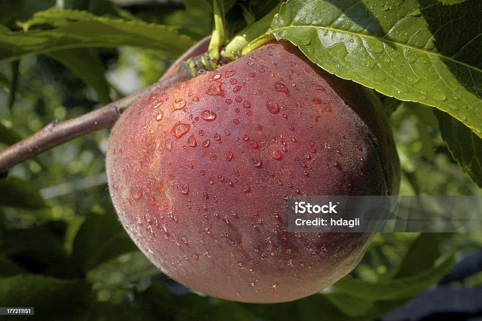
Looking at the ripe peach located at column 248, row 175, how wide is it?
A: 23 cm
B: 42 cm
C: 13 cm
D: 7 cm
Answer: D: 7 cm
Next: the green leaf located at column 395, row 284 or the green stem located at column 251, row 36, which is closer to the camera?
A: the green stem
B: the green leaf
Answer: A: the green stem
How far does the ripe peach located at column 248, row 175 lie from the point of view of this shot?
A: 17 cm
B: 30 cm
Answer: A: 17 cm
